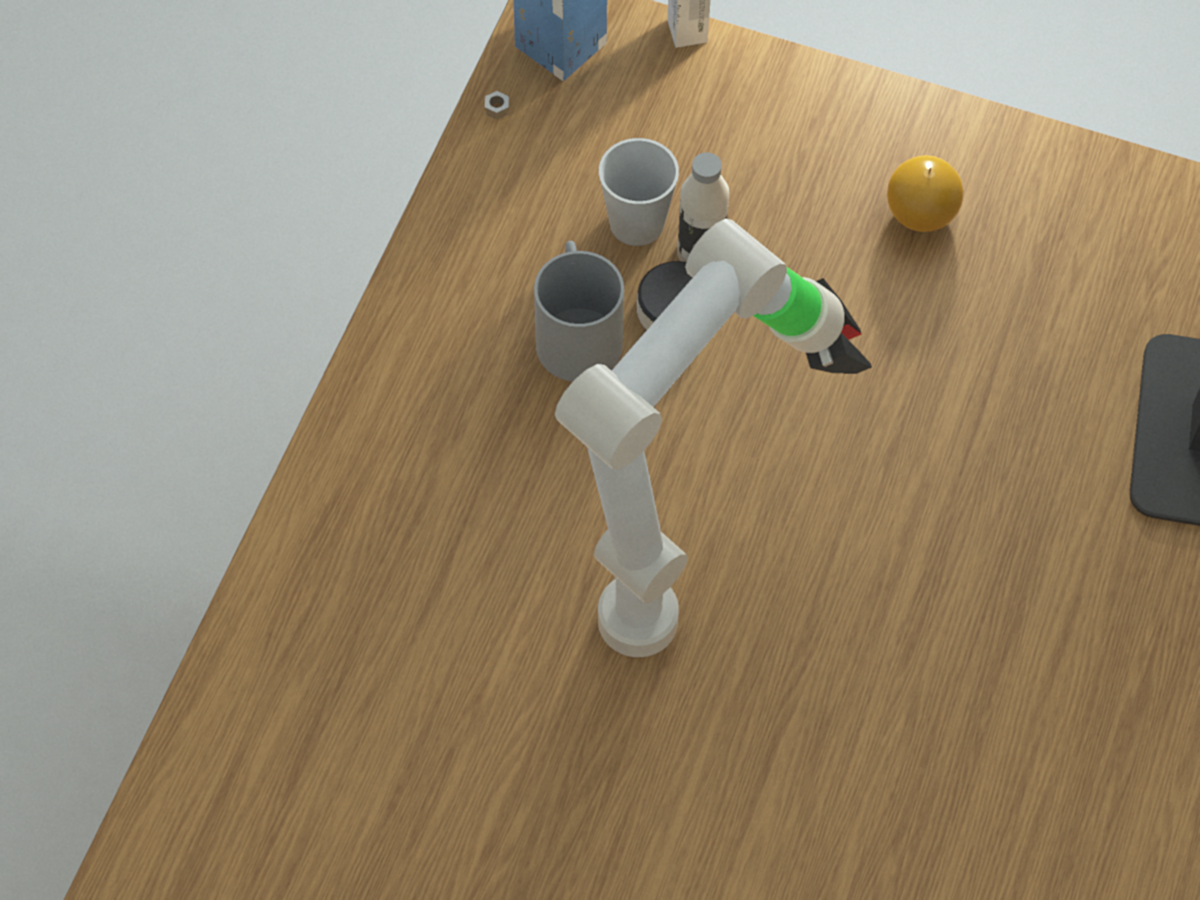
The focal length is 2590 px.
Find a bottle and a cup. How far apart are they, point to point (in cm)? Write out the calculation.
Bottle: at (701, 202), depth ≈ 267.0 cm
Cup: at (638, 188), depth ≈ 279.9 cm
Gap in the image plane ≈ 6.9 cm
Depth gap = 279.9 - 267.0 = 12.9 cm
Distance = √(gap in the image plane² + depth gap²) = √(6.9² + 12.9²) = 14.6 cm
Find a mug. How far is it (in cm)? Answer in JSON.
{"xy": [578, 313], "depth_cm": 274.4}
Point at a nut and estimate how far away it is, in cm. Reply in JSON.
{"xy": [496, 99], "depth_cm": 287.7}
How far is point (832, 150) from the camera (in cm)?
285.4
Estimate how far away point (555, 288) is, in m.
2.70
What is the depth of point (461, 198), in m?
2.82
